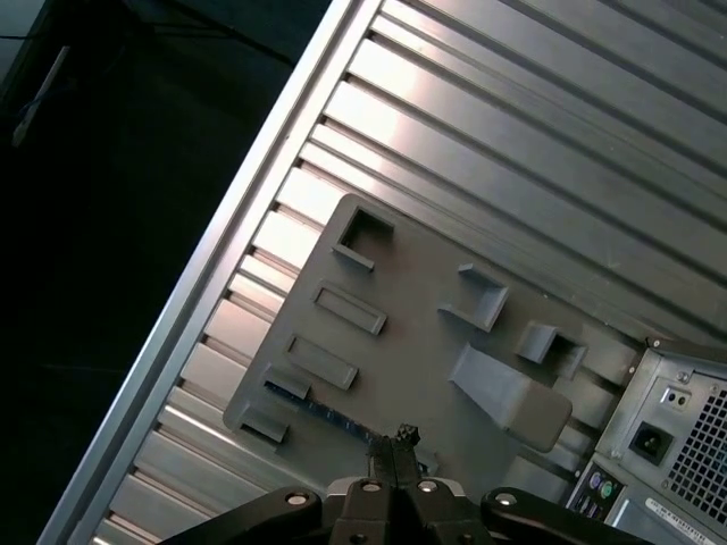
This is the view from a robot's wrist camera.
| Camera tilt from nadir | 2° |
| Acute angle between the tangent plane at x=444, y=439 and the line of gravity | 87° |
